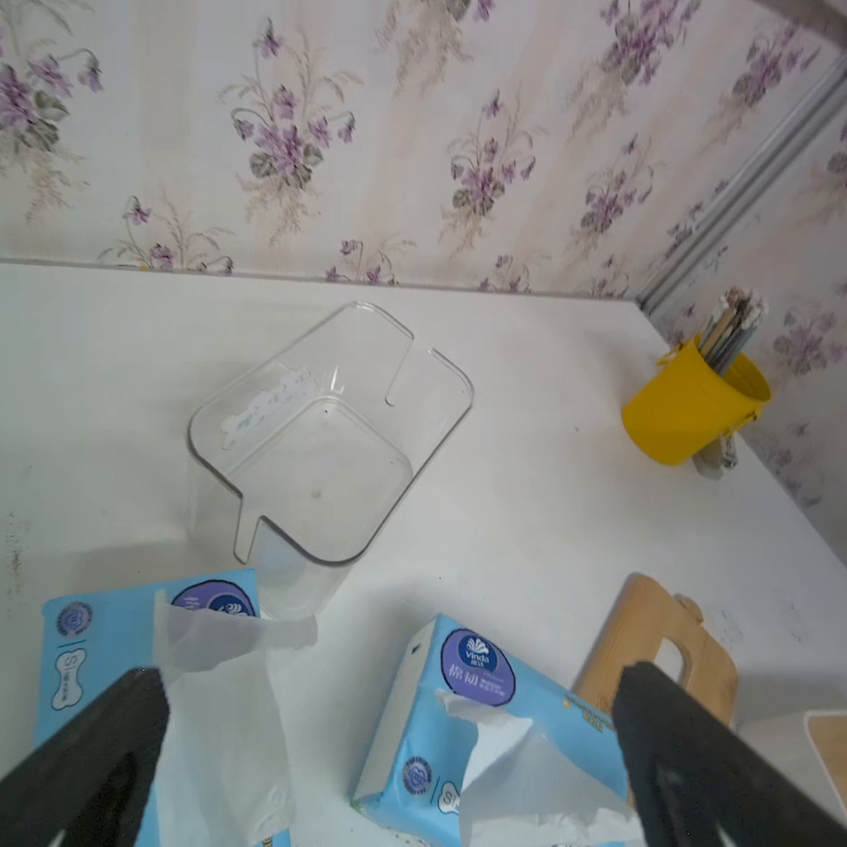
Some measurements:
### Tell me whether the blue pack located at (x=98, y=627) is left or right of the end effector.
left

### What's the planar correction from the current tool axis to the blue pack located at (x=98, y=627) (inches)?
5.5 to the left, 3.8 down

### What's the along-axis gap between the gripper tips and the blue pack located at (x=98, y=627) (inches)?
3.8

